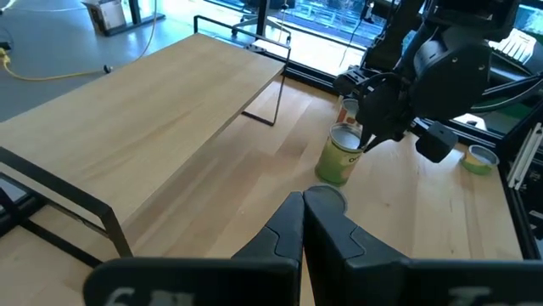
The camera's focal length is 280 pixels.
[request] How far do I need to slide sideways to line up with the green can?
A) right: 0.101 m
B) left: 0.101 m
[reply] A
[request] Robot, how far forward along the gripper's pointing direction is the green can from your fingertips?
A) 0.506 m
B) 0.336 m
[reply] B
